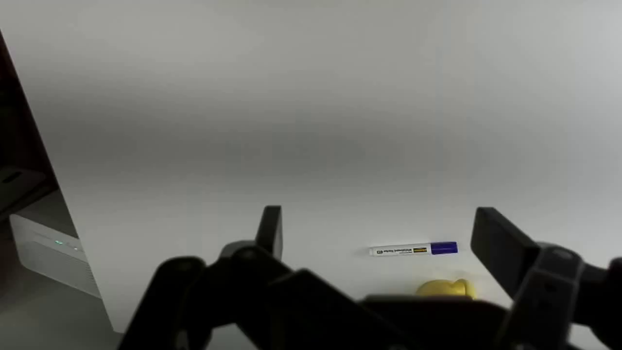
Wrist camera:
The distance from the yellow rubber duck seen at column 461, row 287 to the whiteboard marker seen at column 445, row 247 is 2.8 inches.
